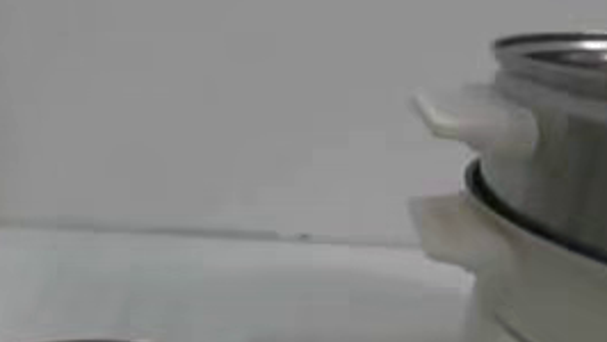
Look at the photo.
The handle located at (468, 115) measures 5.4 centimeters across.
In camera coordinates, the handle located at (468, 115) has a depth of 34.5 centimeters.
